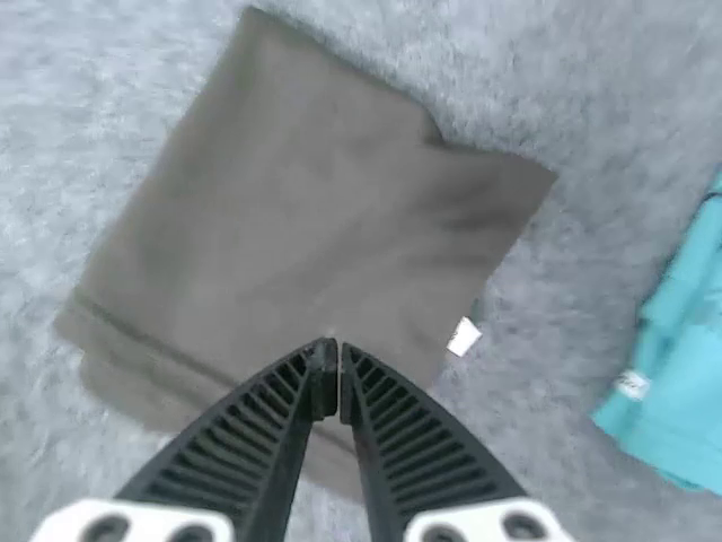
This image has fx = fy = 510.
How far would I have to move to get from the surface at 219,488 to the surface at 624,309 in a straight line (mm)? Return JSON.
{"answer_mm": 207}
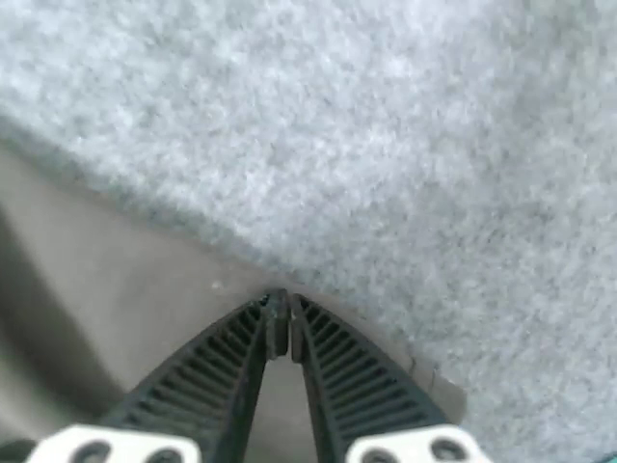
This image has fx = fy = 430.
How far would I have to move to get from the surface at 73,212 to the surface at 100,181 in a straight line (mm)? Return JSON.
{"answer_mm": 11}
